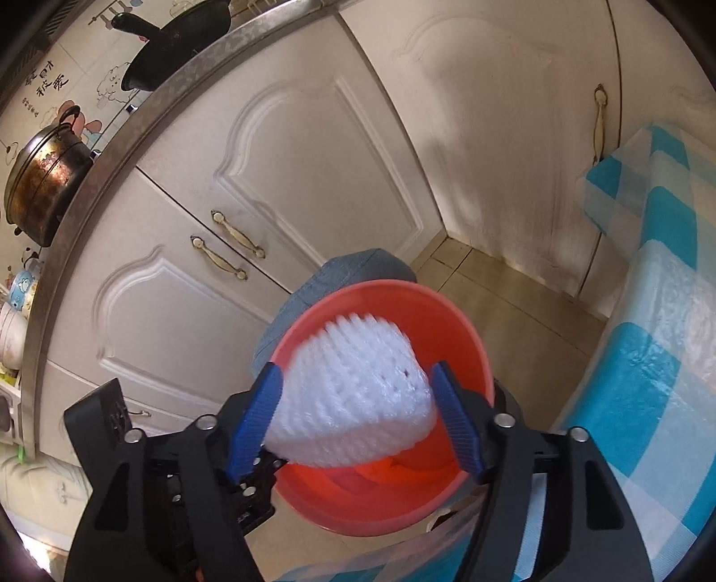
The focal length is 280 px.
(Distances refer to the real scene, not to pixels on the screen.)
<question>How far is the point at x=288, y=83 to the point at x=221, y=433?</question>
<answer>0.470 metres.</answer>
<question>How far is the point at x=437, y=199 to the point at x=239, y=383?</question>
<answer>0.669 metres.</answer>
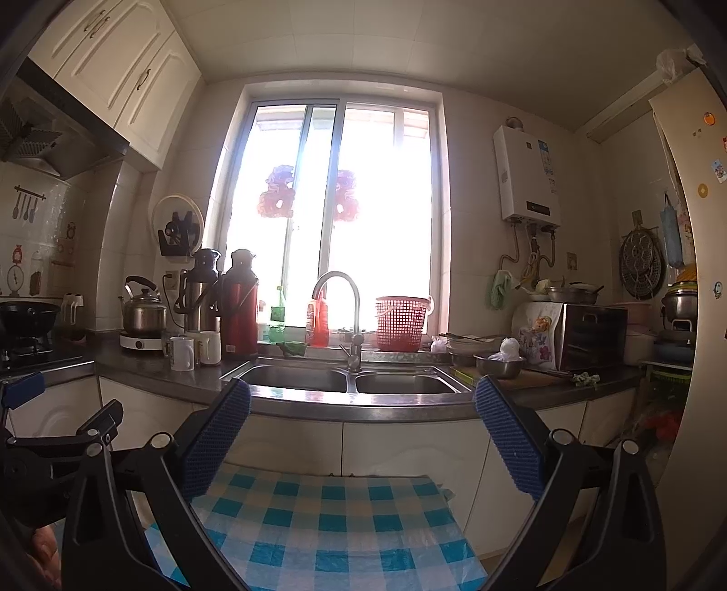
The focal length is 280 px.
<question>How far is the point at x=387, y=345 to the point at x=246, y=118?</question>
<answer>1.489 metres.</answer>
<question>How far is the point at x=333, y=237 to the point at x=379, y=324?</question>
<answer>0.481 metres.</answer>
